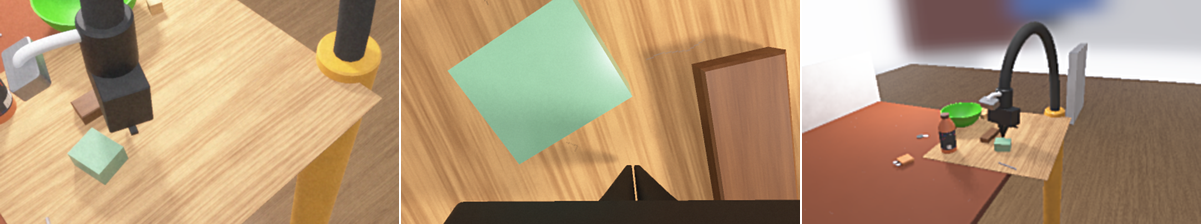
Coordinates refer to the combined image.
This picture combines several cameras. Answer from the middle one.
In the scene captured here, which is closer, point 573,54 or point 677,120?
point 573,54

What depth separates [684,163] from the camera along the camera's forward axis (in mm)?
174

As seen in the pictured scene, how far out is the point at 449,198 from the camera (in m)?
0.184

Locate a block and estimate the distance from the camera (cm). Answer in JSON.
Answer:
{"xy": [748, 125], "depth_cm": 14.7}

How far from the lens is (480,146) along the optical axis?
0.175 metres

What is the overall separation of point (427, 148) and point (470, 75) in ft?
0.214

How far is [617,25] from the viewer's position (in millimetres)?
157

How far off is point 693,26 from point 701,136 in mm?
55

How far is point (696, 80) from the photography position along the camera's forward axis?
15.6cm

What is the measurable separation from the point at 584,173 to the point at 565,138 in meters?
0.022

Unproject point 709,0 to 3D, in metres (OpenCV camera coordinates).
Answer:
(0.050, -0.051, 0.153)

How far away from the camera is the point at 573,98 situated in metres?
0.136

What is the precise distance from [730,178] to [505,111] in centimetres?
10.6

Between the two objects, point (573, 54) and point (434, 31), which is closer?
point (573, 54)

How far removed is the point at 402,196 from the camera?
184 mm

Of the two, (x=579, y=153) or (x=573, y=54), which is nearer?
(x=573, y=54)

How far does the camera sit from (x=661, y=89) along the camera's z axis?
0.164 m

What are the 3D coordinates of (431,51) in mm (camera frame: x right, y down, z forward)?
(-80, -29, 163)
